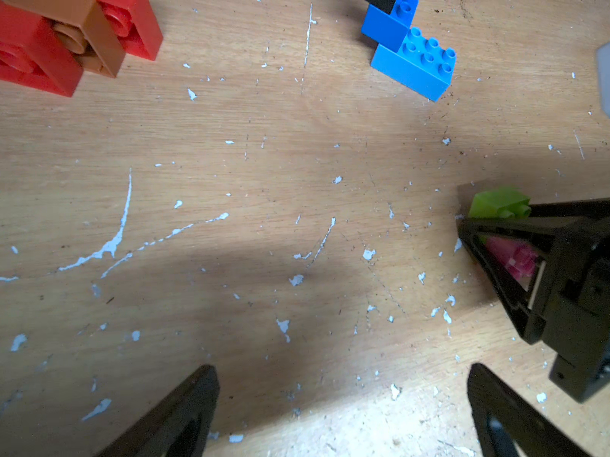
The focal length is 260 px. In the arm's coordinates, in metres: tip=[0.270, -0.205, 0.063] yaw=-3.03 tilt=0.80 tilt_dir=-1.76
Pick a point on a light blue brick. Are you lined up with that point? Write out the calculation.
Light blue brick: pixel (417, 65)
Where the gripper would land if lowered straight down: (308, 354)
Gap right in the picture ≈ 0.076 m
Gap up in the picture ≈ 0.193 m
Picture right, in the arm's axes = (cos(yaw), sin(yaw)) = (cos(-3.03), sin(-3.03)) = (-0.994, -0.111)
Picture up, in the arm's axes = (-sin(yaw), cos(yaw)) = (0.111, -0.994)
Move = gap right × picture right + gap up × picture up = 0.076 × (-0.994, -0.111) + 0.193 × (0.111, -0.994) = (-0.054, -0.200) m
Target = tip + move = (0.270, -0.205) + (-0.054, -0.200) = (0.216, -0.405) m
Distance to move = √((-0.054)² + (-0.200)²) = 0.207 m
Lined up (within 0.02 m)? 0.207 ≥ 0.02, so no
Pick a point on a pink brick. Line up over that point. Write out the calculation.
Pink brick: pixel (512, 257)
Where the gripper would land if lowered straight down: (308, 354)
Gap right in the picture ≈ 0.120 m
Gap up in the picture ≈ 0.052 m
Picture right, in the arm's axes = (cos(yaw), sin(yaw)) = (cos(-3.03), sin(-3.03)) = (-0.994, -0.111)
Picture up, in the arm's axes = (-sin(yaw), cos(yaw)) = (0.111, -0.994)
Move = gap right × picture right + gap up × picture up = 0.120 × (-0.994, -0.111) + 0.052 × (0.111, -0.994) = (-0.114, -0.065) m
Target = tip + move = (0.270, -0.205) + (-0.114, -0.065) = (0.156, -0.270) m
Distance to move = √((-0.114)² + (-0.065)²) = 0.131 m
Already lined up (within 0.02 m)? 0.131 ≥ 0.02, so no
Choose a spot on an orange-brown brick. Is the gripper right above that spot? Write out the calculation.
Orange-brown brick: pixel (92, 36)
Where the gripper would land if lowered straight down: (308, 354)
Gap right in the picture ≈ -0.123 m
Gap up in the picture ≈ 0.153 m
Picture right, in the arm's axes = (cos(yaw), sin(yaw)) = (cos(-3.03), sin(-3.03)) = (-0.994, -0.111)
Picture up, in the arm's axes = (-sin(yaw), cos(yaw)) = (0.111, -0.994)
Move = gap right × picture right + gap up × picture up = -0.123 × (-0.994, -0.111) + 0.153 × (0.111, -0.994) = (0.139, -0.138) m
Target = tip + move = (0.270, -0.205) + (0.139, -0.138) = (0.409, -0.343) m
Distance to move = √(0.139² + (-0.138)²) = 0.196 m
Lined up (within 0.02 m)? 0.196 ≥ 0.02, so no
